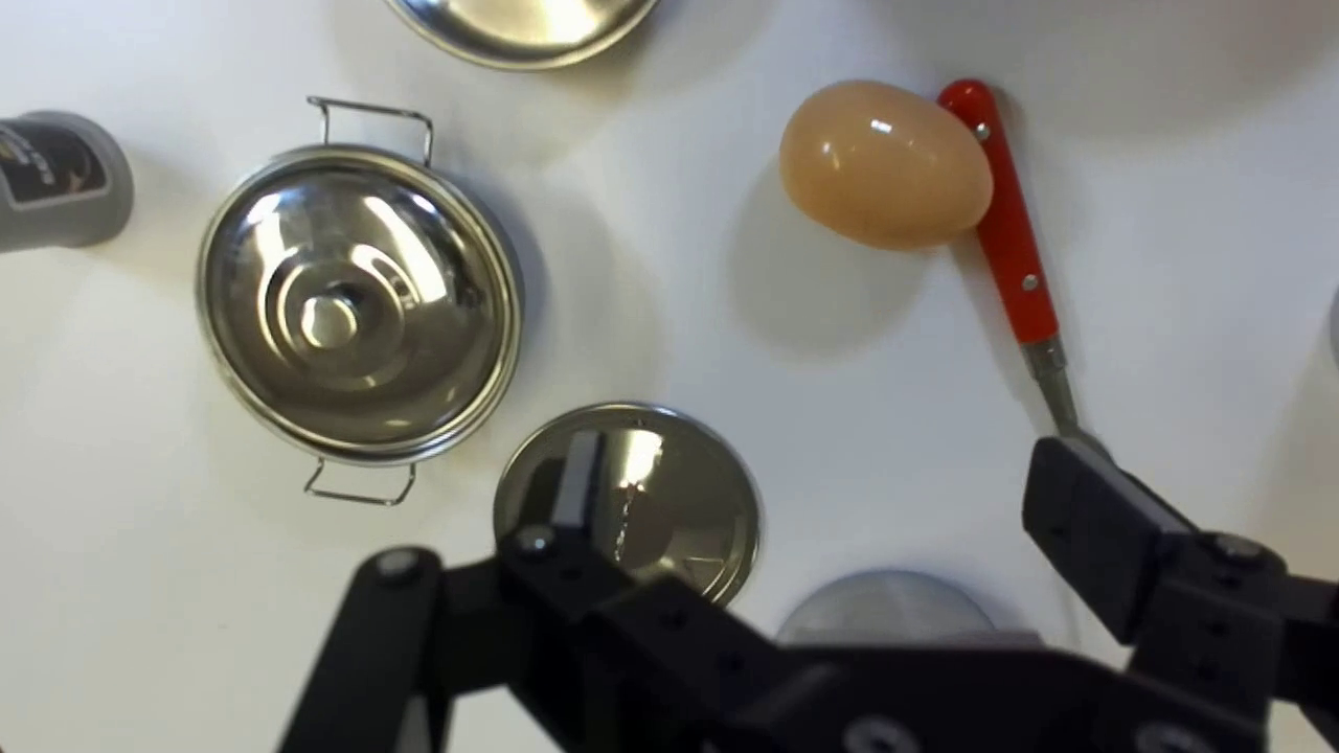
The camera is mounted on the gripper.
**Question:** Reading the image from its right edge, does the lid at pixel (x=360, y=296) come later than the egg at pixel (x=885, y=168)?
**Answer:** Yes.

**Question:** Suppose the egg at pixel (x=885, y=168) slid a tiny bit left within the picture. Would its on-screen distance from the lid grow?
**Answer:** No.

